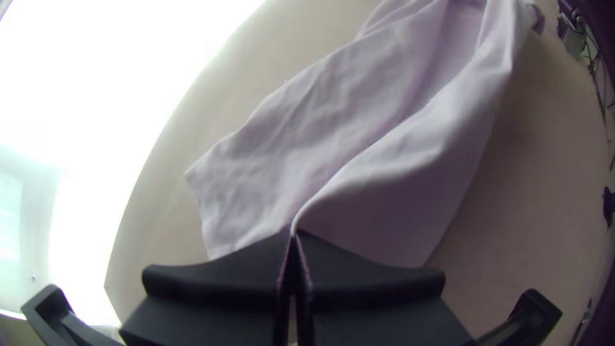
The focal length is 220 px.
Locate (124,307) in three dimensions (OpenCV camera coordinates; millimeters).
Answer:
(-316, 247, 270)

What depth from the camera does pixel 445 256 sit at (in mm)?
145

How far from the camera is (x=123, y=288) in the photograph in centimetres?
28.1

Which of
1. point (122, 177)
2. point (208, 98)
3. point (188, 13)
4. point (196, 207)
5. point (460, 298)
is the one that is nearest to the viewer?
point (460, 298)

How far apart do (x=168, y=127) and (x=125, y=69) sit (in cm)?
18.6

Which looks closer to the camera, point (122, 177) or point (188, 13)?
point (188, 13)

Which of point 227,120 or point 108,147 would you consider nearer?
point 227,120

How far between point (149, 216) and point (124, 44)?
0.346 m

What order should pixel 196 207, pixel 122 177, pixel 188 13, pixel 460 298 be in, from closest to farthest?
1. pixel 460 298
2. pixel 196 207
3. pixel 188 13
4. pixel 122 177

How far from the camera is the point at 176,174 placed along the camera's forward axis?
0.289 m

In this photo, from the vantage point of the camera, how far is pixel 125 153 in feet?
1.293

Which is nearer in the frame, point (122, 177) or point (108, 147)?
point (108, 147)

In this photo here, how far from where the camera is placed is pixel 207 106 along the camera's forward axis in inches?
12.00

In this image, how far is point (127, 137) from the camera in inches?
15.15

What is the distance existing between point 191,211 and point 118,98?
32.2 centimetres

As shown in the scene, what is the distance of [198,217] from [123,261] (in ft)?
0.750

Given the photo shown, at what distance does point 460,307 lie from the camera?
12.5 centimetres

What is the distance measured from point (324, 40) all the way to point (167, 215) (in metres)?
0.329

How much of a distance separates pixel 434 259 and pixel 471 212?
54mm

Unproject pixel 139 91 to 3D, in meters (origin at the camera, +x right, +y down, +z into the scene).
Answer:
(-0.327, -0.184, 0.364)

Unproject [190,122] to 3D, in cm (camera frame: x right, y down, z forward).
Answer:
(-15.8, -8.6, 31.1)

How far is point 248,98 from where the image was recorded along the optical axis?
10.88 inches

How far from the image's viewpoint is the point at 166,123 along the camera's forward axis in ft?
1.115
